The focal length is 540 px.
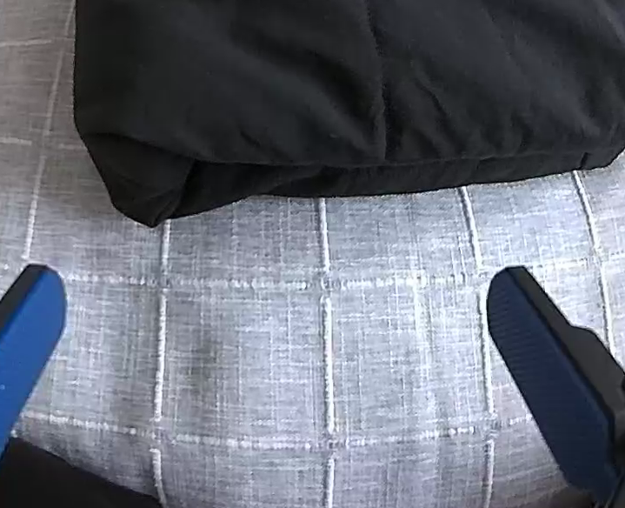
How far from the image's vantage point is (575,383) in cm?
8.1

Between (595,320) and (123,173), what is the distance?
0.740ft

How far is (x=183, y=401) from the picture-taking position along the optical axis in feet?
0.69

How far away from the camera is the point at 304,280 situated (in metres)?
0.23

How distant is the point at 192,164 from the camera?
0.20 meters

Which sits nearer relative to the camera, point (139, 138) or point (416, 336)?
point (139, 138)

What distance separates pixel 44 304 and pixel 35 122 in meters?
0.18

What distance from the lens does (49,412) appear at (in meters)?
0.20

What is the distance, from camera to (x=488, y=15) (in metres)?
0.18

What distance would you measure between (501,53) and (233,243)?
0.13m

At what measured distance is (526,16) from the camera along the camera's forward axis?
0.18 metres

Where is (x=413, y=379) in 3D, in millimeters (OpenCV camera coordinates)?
(42, 54, 218)

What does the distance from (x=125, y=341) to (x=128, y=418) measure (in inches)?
1.32

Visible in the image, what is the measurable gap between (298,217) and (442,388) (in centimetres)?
9.7

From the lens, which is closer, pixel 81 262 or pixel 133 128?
pixel 133 128

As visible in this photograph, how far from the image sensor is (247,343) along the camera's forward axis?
0.22m

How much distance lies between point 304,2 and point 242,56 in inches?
1.16

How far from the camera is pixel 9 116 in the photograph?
0.24m

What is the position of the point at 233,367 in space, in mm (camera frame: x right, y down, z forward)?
(-31, 47, 215)

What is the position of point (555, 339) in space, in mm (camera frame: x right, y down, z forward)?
(43, 17, 89)
